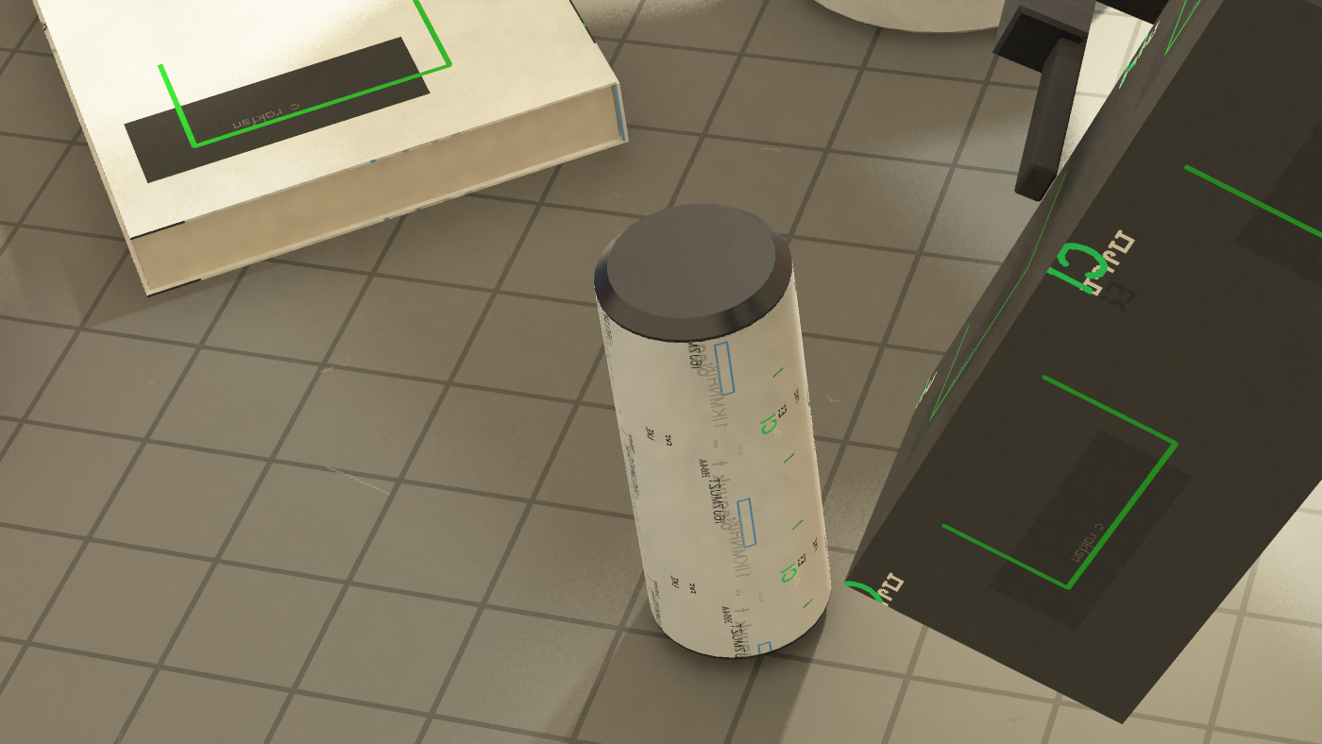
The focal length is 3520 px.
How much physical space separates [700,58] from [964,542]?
0.461 m

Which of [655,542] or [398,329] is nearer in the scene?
[655,542]

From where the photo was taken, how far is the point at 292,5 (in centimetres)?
121.0

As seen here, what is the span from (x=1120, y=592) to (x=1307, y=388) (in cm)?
8.2

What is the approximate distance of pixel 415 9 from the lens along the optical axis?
1.200 meters

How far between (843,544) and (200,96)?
0.956ft

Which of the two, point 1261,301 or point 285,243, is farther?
point 285,243

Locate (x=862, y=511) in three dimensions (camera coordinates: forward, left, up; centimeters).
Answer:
(104.3, -6.0, -4.1)

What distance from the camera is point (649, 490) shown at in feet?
3.165

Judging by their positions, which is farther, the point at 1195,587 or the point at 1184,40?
the point at 1195,587

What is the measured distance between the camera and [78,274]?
3.811ft

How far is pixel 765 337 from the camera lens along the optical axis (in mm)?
924

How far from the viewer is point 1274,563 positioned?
1009 millimetres

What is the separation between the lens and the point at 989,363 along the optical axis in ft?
2.390

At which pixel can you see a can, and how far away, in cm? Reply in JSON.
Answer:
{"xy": [716, 428], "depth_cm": 93.7}

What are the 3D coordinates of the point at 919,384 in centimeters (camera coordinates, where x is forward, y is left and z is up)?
(107.8, -7.9, -0.4)

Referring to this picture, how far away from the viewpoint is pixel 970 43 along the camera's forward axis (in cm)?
119.4

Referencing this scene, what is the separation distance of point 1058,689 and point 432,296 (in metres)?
0.387
